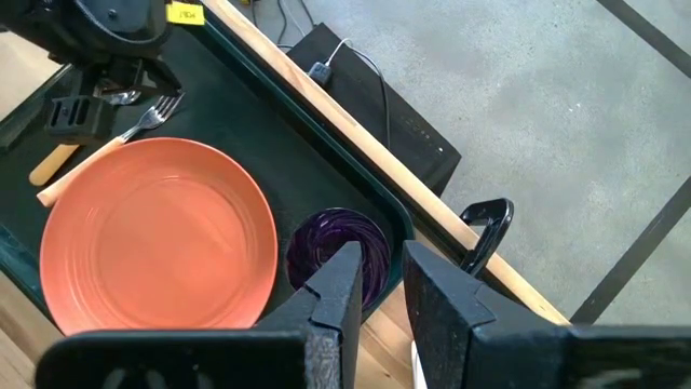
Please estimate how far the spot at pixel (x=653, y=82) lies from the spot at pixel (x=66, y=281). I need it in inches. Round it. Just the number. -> 74
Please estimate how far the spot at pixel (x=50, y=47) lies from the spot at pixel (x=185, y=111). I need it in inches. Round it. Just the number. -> 6
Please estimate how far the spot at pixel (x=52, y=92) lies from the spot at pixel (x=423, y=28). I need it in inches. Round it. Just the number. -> 50
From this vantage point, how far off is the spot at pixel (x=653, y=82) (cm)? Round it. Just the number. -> 136
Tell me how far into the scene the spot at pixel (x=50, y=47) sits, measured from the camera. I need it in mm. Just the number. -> 265
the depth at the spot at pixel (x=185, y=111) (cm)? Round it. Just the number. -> 42
